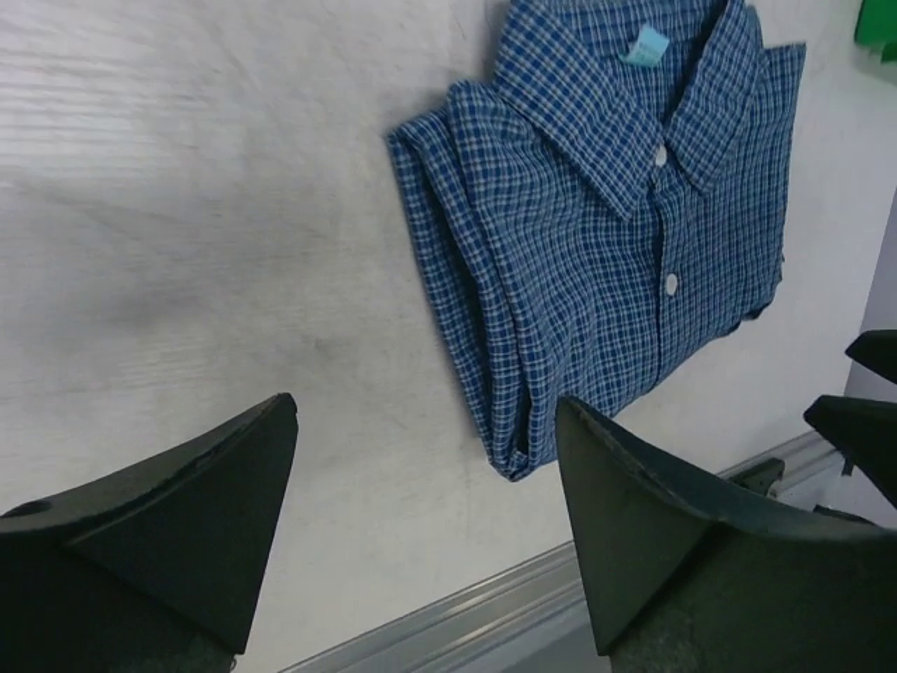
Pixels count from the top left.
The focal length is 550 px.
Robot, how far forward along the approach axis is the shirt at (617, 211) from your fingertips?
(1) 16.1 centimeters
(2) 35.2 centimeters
(1)
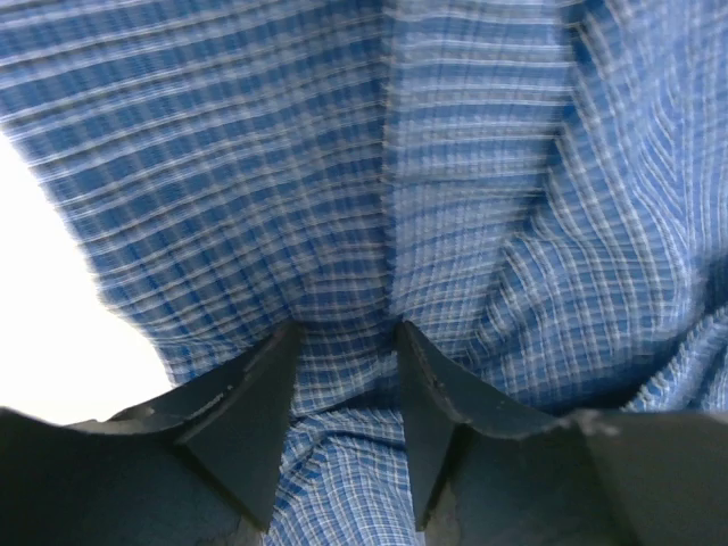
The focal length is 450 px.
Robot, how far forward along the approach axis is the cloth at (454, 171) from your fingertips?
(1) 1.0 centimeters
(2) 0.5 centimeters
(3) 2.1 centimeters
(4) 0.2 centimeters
(3)
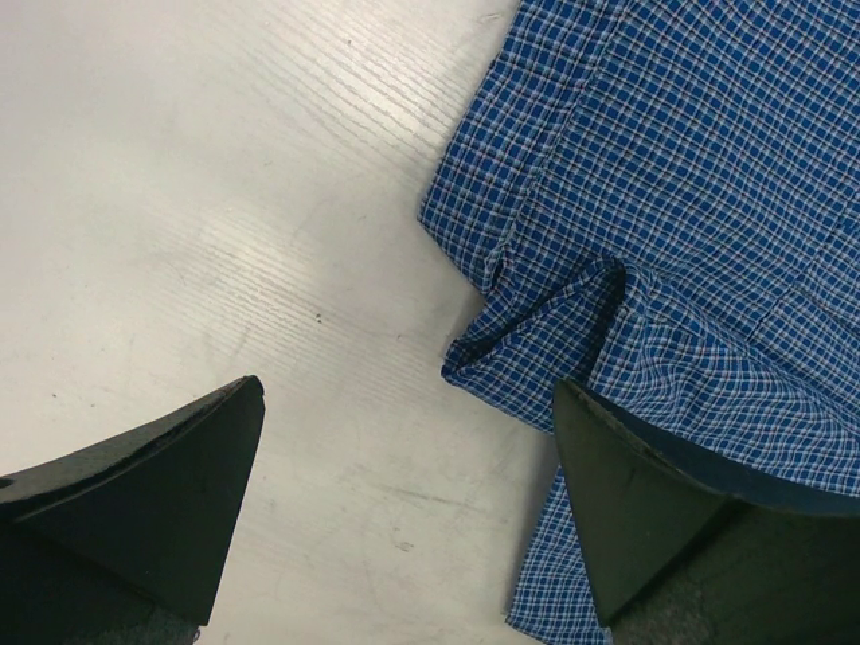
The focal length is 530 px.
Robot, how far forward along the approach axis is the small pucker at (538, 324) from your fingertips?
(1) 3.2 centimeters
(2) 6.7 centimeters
(2)
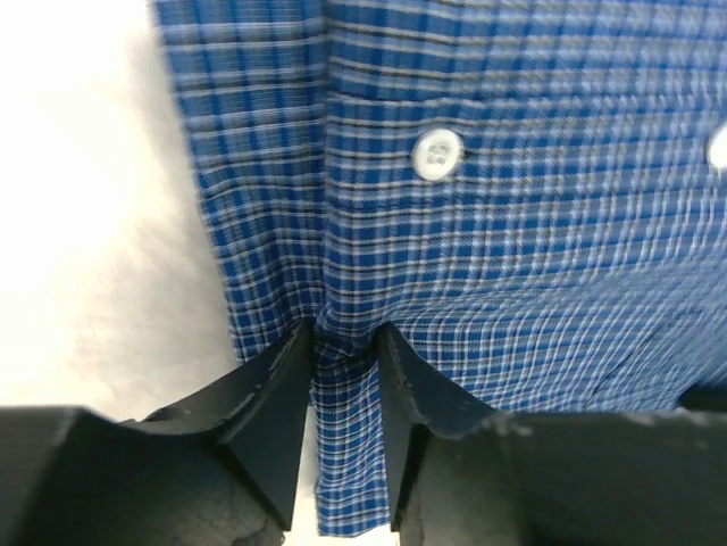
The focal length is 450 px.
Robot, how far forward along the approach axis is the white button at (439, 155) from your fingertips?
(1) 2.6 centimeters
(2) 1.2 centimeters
(1)
